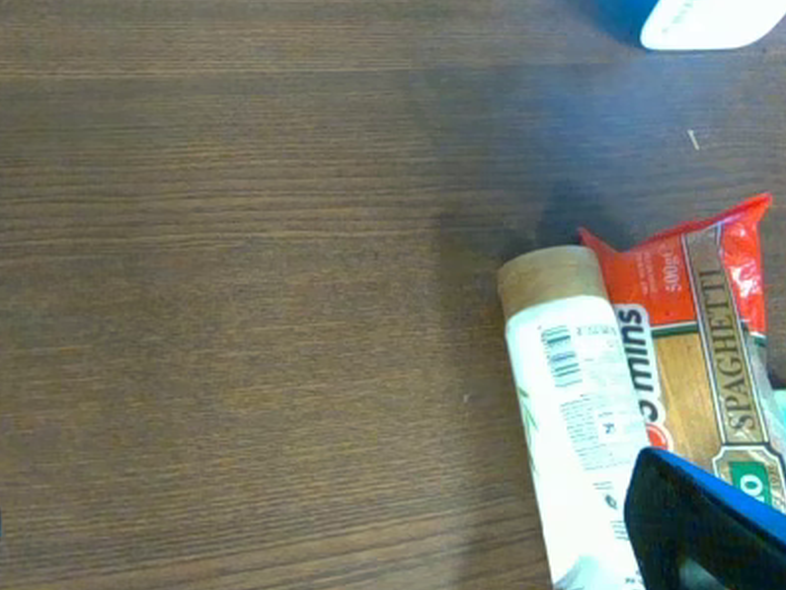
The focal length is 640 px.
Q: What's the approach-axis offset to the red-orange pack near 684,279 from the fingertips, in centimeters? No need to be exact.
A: 19 cm
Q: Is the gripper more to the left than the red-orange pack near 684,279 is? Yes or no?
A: yes
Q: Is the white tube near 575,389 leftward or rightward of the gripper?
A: right
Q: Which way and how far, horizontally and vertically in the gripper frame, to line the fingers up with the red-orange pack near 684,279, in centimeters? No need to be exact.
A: right: 17 cm and down: 6 cm
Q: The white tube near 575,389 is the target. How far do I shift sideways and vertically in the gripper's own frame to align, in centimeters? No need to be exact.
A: right: 11 cm and down: 10 cm
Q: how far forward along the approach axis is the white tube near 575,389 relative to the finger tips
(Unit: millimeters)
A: 155 mm
